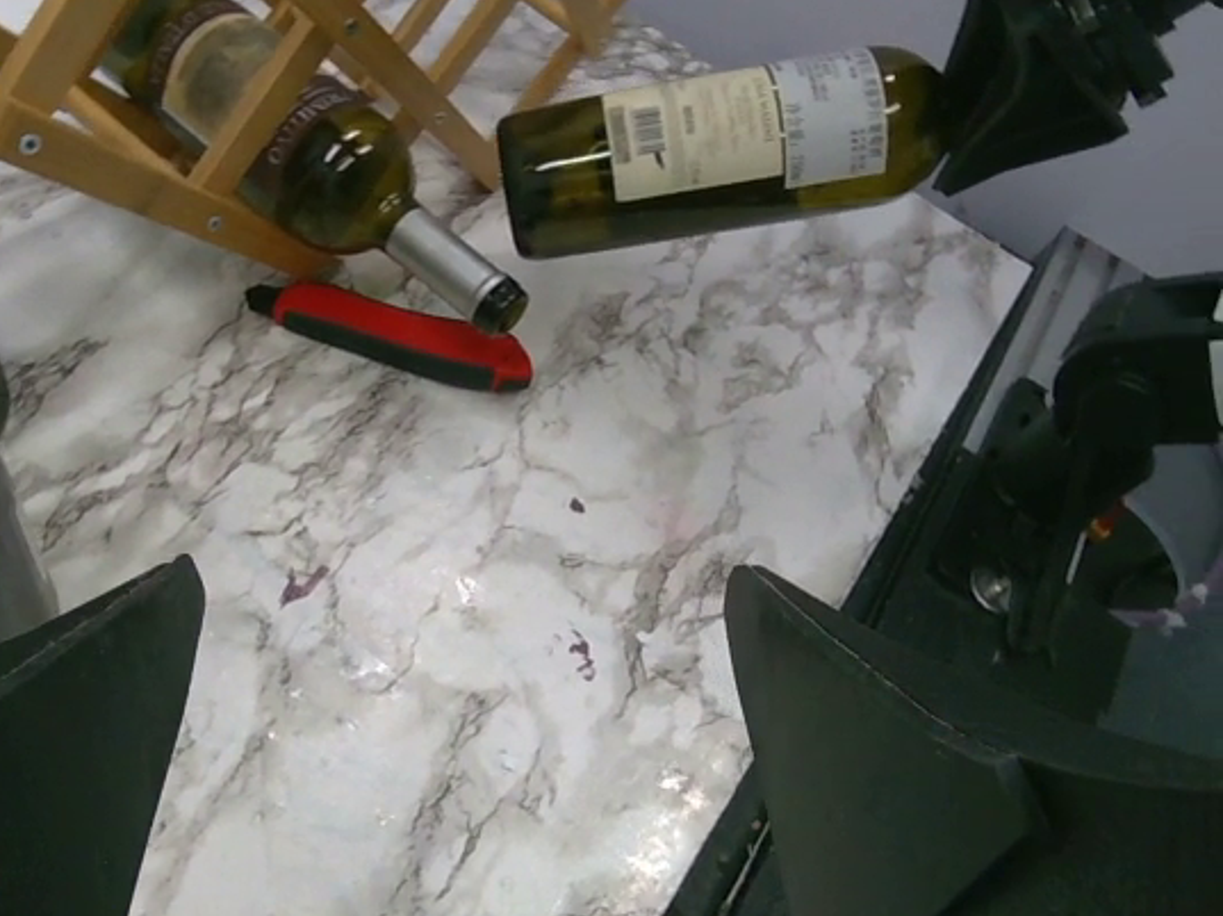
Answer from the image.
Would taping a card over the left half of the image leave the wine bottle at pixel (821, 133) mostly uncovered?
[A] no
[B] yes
B
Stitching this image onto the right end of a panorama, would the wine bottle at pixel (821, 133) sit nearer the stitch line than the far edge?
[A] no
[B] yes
A
